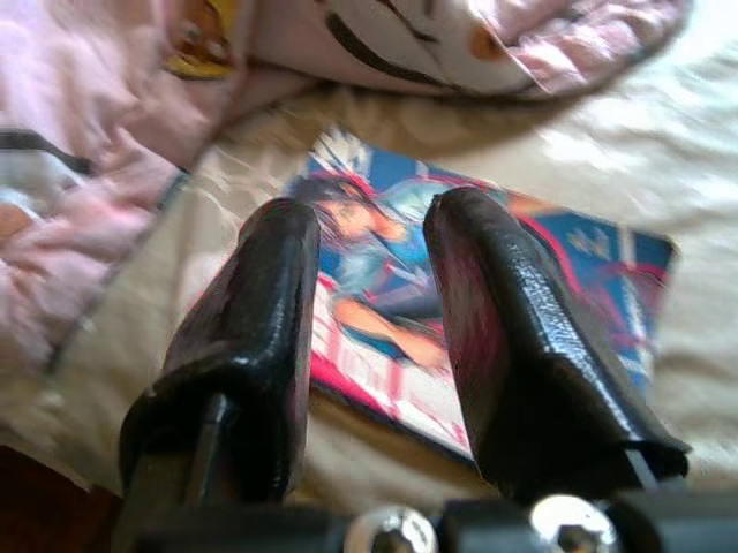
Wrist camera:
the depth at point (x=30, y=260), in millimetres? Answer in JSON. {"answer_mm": 237}
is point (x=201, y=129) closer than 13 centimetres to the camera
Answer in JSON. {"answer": false}
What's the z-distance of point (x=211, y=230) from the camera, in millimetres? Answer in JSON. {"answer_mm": 268}
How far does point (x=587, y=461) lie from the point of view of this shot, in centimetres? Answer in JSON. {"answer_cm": 7.0}
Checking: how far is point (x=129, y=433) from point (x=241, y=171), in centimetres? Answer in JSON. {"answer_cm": 24.5}
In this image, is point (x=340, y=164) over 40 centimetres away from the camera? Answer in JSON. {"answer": false}
